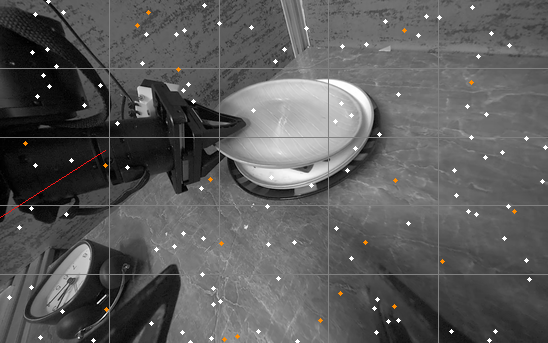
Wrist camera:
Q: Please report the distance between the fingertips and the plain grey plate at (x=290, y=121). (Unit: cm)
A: Around 21.6 cm.
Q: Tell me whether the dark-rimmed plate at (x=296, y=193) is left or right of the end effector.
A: Right.
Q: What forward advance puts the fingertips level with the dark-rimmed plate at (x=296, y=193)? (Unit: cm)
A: Around 12.0 cm.
